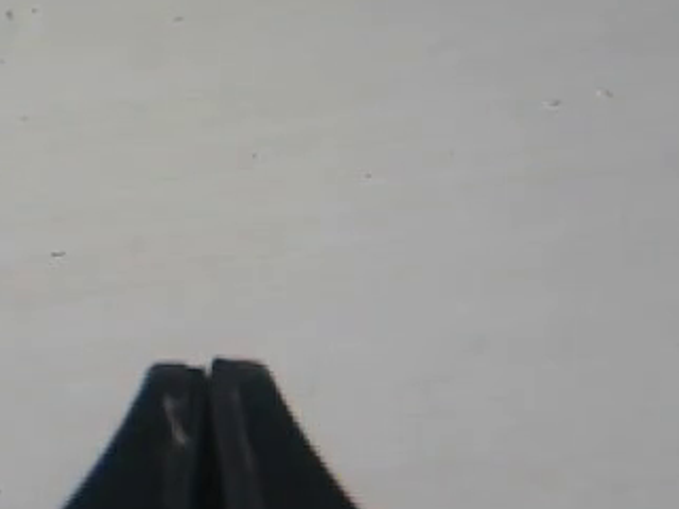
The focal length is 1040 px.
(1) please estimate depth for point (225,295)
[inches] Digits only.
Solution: 13.3
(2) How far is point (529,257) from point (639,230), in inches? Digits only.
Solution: 1.4
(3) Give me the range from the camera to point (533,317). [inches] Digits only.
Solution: 12.8
